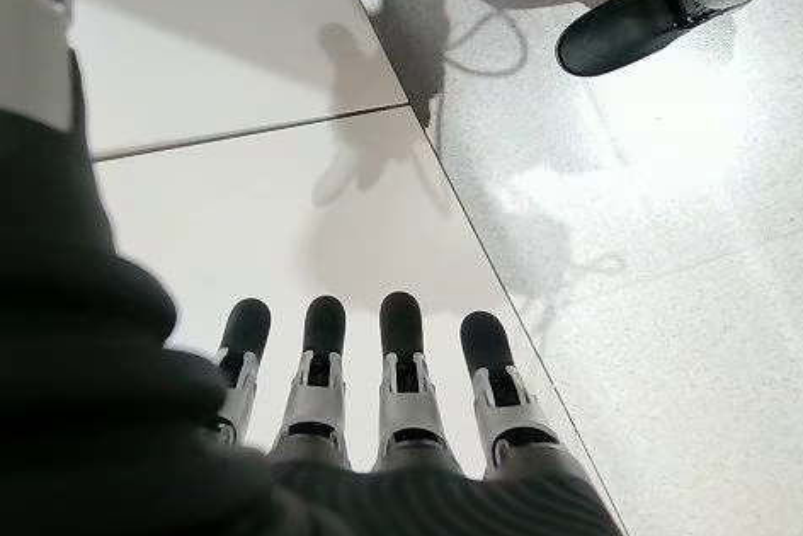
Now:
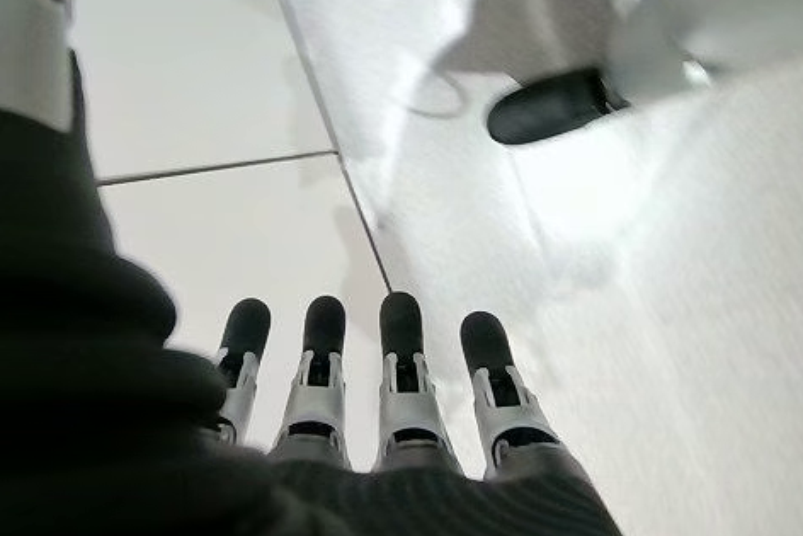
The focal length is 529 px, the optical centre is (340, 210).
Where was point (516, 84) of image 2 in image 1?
[586, 10]
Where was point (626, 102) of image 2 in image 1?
[707, 10]
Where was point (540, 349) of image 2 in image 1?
[633, 278]
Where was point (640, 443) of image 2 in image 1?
[748, 362]
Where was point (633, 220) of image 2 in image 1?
[726, 136]
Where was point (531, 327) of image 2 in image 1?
[622, 257]
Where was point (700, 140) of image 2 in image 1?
[795, 42]
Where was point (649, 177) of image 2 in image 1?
[740, 90]
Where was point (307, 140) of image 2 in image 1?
[379, 95]
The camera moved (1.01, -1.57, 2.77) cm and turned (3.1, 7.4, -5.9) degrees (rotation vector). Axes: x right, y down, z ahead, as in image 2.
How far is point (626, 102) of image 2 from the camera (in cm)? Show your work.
Match in image 1: (707, 10)
Lens distortion: too large to triangulate
Depth ~ 49.6 cm
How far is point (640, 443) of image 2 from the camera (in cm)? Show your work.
Match in image 1: (748, 362)
Lens distortion: too large to triangulate
Depth ~ 53.8 cm
